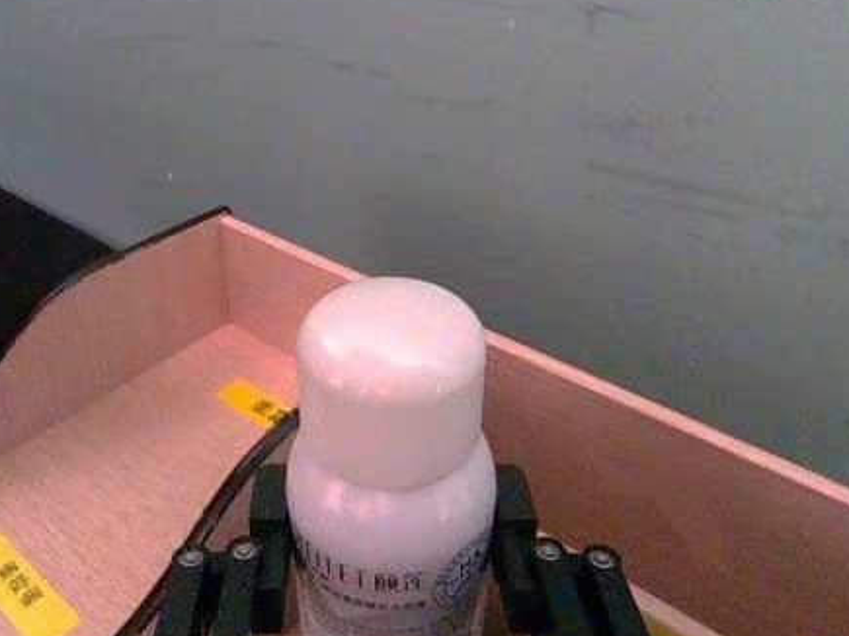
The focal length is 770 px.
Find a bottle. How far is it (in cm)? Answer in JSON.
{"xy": [391, 461], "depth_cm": 12.9}
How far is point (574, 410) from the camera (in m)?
0.235
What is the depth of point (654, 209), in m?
0.297
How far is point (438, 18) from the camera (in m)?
0.324
